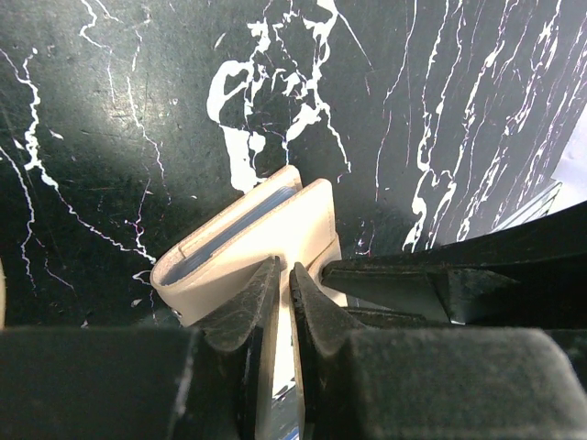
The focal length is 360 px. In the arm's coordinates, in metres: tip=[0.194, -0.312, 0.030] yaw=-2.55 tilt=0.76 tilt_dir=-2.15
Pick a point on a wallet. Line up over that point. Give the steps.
Wallet: at (282, 219)
Where the gripper would land: (280, 267)
Gap right in the picture ~ 0.001 m
Gap up in the picture ~ 0.022 m
Picture right, in the arm's axes = (cos(yaw), sin(yaw)) = (cos(-2.55), sin(-2.55)) = (-0.830, -0.558)
Picture up, in the arm's axes = (-sin(yaw), cos(yaw)) = (0.558, -0.830)
Move = gap right * picture right + gap up * picture up = 0.001 * (-0.830, -0.558) + 0.022 * (0.558, -0.830) = (0.011, -0.019) m
Target = tip + move = (0.194, -0.312) + (0.011, -0.019) = (0.205, -0.331) m
Distance to move = sqrt(0.011**2 + (-0.019)**2) = 0.022 m
Lined up before the move (within 0.02 m)? 0.022 >= 0.02, so no
